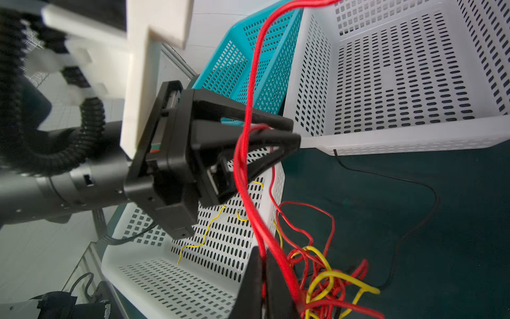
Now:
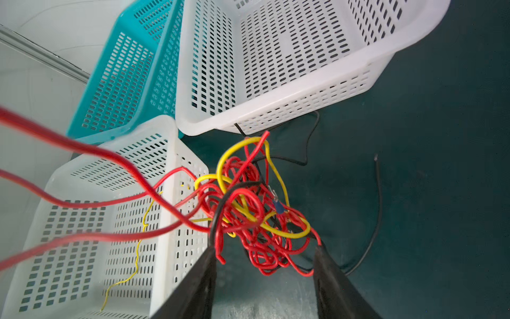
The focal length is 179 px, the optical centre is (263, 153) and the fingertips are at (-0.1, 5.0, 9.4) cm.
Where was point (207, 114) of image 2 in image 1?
[304, 130]
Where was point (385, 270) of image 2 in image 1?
out of view
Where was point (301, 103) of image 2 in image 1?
[403, 147]
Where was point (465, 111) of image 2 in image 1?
out of view
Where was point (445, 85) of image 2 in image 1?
out of view
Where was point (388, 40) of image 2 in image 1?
out of view
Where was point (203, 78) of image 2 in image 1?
[304, 96]
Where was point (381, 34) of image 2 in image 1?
out of view
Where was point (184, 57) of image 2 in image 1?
[295, 75]
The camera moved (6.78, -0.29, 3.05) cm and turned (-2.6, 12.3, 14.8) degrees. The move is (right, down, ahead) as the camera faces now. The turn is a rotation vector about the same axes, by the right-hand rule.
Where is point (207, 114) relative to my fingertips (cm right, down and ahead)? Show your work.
Same point in image 1: (304, 130)
Lens distortion: small
With the camera's turn undone = (304, 130) rotated by (2.6, -12.3, -14.8) degrees = (257, 118)
Parallax in x = 257 - 207 = 50 px
Pixels from centre = 257 - 263 = -6 px
Depth = (focal length * move right - pixels from centre * move ahead) / parallax = (179 * 6.78 - (-6) * 3.05) / 50 = (1213.62 - (-18.3)) / 50 = 1231.92 / 50 = 24.6 cm
Right of the camera ≈ -7.7 cm
Down from the camera ≈ -5.0 cm
From the fingertips = (right, down, depth) - fingertips = (-7.7, -5.0, 24.6) - (-0.1, 5.0, 9.4) = (-7.6, -10.0, 15.2) cm
Would closing now pinch that exact spot? no
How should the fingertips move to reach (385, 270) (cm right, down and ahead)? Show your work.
Same point in image 1: out of view, so can't triangulate
Estimated depth ≈ 17.2 cm
Right of the camera ≈ 11.7 cm
Down from the camera ≈ 10.5 cm
From the fingertips = (right, down, depth) - fingertips = (11.7, 10.5, 17.2) - (-0.1, 5.0, 9.4) = (11.8, 5.5, 7.8) cm
Would closing now pinch that exact spot? no
